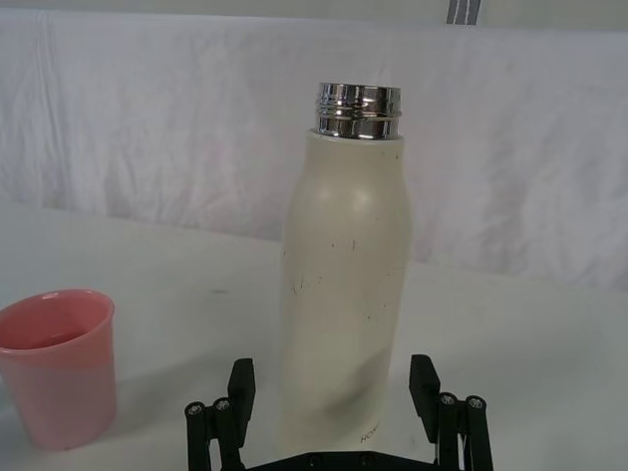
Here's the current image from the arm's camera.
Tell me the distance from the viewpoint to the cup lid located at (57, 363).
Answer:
22 cm
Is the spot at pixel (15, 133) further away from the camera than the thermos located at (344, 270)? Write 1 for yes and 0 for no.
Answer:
1
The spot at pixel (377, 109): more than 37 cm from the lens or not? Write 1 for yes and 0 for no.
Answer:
0
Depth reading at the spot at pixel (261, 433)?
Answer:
27 cm
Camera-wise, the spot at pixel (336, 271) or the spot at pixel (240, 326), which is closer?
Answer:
The spot at pixel (336, 271)
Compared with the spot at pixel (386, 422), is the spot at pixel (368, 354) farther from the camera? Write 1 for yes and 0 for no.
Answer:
0
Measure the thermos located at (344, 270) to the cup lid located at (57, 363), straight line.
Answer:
17 cm
